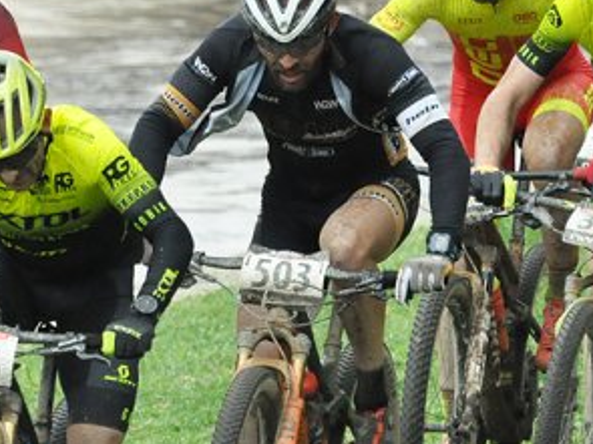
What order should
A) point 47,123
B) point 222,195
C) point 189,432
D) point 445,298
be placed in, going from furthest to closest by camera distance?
point 222,195 → point 189,432 → point 445,298 → point 47,123

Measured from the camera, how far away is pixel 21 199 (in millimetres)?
14325

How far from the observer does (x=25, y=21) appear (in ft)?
157

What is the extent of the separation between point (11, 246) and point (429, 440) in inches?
284

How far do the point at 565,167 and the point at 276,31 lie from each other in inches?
179

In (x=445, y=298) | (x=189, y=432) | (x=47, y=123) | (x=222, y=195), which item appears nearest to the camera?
(x=47, y=123)

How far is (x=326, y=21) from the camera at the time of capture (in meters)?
15.6

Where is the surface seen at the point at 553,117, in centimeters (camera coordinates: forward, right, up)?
(1975, 90, 37)

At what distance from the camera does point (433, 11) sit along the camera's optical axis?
19977 millimetres

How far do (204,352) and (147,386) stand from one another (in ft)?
4.48

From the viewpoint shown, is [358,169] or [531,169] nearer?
[358,169]

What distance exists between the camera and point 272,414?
15.0 meters

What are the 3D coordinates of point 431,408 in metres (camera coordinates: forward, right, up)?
(22.07, 0.53, -0.73)

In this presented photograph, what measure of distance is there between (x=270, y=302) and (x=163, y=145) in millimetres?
1137

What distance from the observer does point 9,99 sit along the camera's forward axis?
13.8 metres

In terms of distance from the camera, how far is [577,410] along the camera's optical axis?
55.0 ft

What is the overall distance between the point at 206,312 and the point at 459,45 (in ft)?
23.4

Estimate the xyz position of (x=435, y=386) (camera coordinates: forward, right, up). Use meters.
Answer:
(23.16, 0.57, -0.68)

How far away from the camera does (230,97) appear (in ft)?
52.5

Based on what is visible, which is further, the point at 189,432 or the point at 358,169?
the point at 189,432

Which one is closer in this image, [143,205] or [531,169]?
[143,205]

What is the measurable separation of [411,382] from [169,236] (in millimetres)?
2897

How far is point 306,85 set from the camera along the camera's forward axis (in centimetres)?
1598
